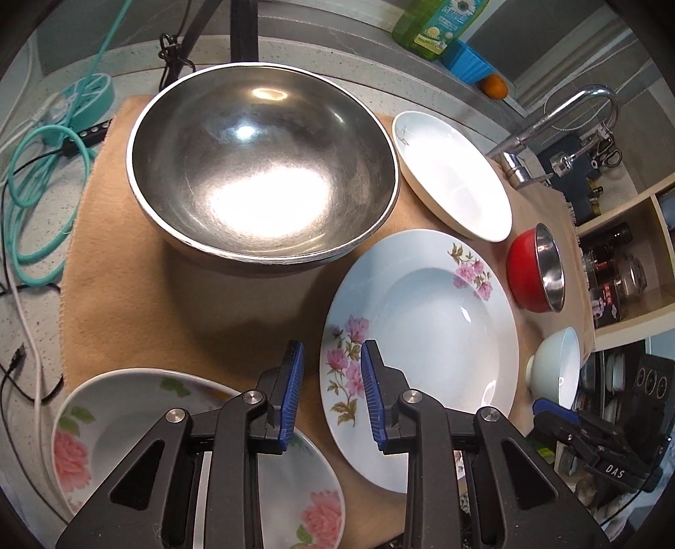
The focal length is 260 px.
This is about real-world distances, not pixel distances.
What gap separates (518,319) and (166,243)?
362 millimetres

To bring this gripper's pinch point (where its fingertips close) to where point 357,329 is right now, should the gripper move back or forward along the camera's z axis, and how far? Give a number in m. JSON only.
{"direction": "forward", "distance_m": 0.021}

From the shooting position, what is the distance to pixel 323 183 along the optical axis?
0.504 ft

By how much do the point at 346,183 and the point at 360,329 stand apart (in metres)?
0.09

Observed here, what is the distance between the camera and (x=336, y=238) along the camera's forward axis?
129 millimetres

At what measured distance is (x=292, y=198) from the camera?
14.8cm

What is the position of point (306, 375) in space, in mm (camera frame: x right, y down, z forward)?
(-16, 59, 153)

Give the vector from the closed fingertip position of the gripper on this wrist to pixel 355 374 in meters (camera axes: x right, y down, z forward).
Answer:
(0.013, 0.020, 0.013)

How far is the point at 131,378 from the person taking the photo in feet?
0.29

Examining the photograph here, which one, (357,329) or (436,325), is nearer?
(357,329)

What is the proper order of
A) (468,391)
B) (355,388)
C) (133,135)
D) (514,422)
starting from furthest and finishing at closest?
1. (514,422)
2. (468,391)
3. (355,388)
4. (133,135)

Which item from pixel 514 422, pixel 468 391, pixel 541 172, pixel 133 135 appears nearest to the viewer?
pixel 133 135

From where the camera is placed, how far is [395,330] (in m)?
0.18

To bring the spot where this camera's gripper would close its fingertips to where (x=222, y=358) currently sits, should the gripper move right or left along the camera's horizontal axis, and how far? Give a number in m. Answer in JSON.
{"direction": "left", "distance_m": 0.064}

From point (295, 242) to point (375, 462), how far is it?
0.457 feet

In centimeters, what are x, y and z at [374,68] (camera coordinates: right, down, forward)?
(6.6, -33.7, 30.7)

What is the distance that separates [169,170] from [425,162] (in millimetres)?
258

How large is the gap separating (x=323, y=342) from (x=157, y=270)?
11.0 centimetres

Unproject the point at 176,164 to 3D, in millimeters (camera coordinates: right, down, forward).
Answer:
(-86, -64, 114)

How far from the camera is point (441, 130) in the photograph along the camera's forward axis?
274mm

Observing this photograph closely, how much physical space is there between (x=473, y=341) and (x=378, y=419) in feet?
0.57

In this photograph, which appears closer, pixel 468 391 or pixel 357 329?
pixel 357 329

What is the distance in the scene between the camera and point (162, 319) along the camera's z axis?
0.422 ft

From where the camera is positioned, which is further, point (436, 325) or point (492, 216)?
point (492, 216)

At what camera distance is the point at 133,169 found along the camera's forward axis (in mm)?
77

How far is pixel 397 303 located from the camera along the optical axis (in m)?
0.18

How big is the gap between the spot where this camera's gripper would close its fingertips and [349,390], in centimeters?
3.0
